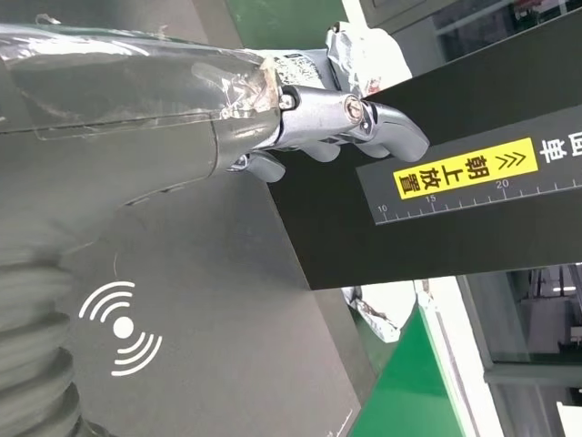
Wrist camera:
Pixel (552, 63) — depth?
approx. 0.207 metres
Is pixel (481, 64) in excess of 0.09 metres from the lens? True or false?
true
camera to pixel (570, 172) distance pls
approx. 0.221 metres
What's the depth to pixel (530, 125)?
approx. 0.224 metres
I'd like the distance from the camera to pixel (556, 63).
approx. 0.206 metres
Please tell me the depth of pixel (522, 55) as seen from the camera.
approx. 0.214 metres
